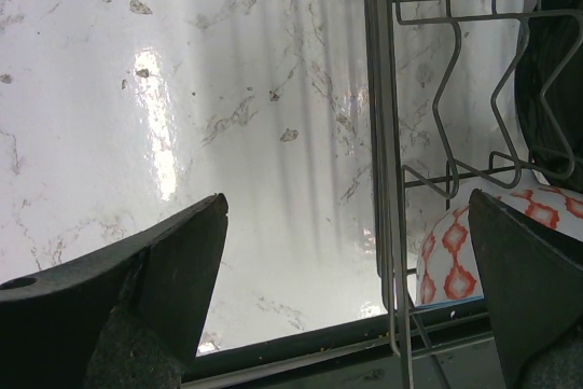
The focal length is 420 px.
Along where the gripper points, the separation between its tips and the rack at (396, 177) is 0.3 in.
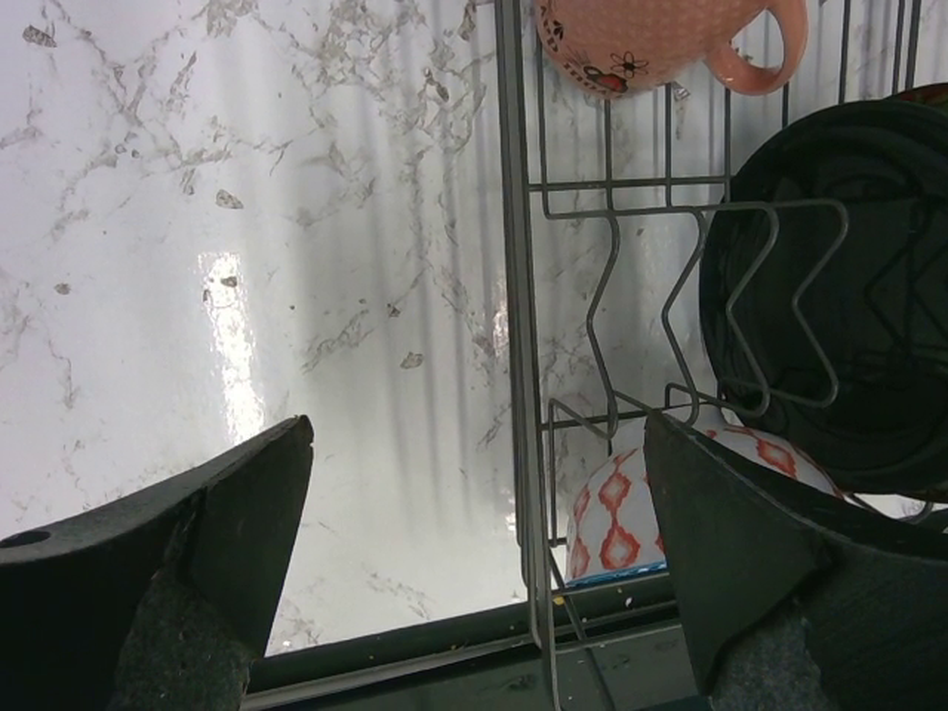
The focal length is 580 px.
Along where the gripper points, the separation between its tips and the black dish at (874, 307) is 3.0 in.
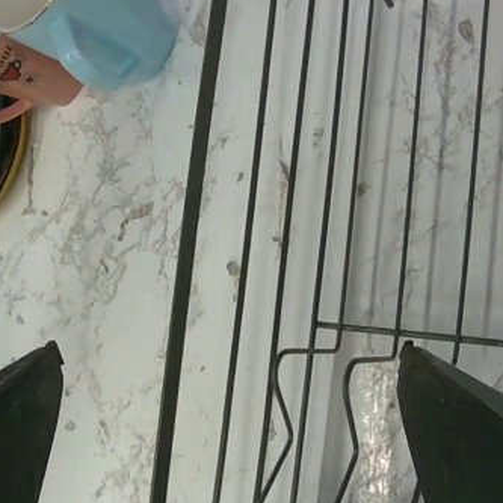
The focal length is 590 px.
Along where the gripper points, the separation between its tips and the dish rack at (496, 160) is 6.2 in.
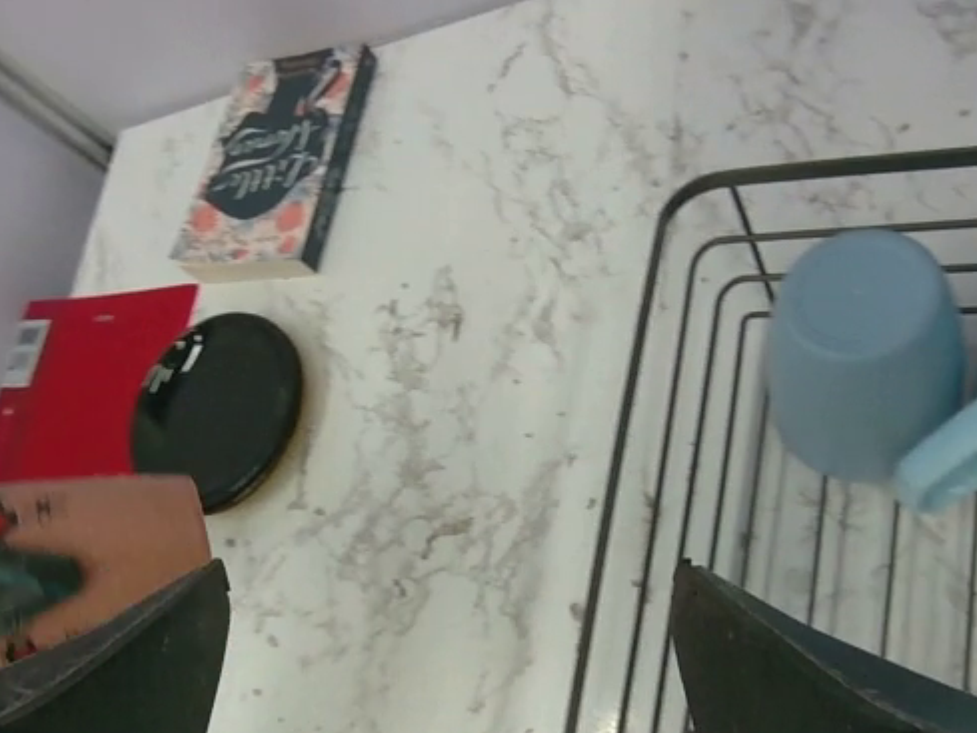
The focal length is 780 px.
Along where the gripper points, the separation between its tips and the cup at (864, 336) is 4.9 in.
